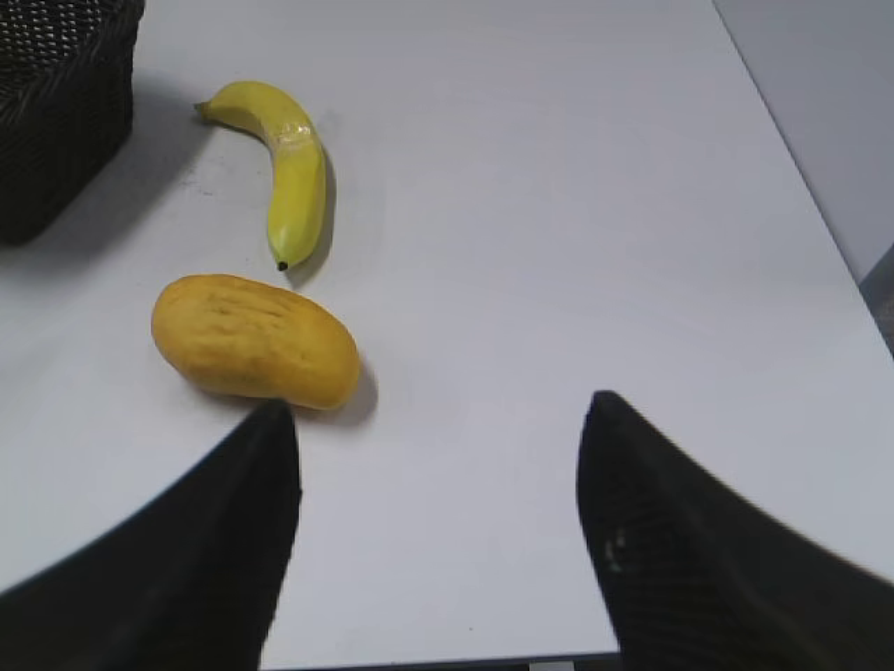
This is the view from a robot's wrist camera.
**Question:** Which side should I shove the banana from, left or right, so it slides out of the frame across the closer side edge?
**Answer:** Right

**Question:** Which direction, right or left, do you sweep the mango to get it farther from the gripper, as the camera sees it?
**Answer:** Left

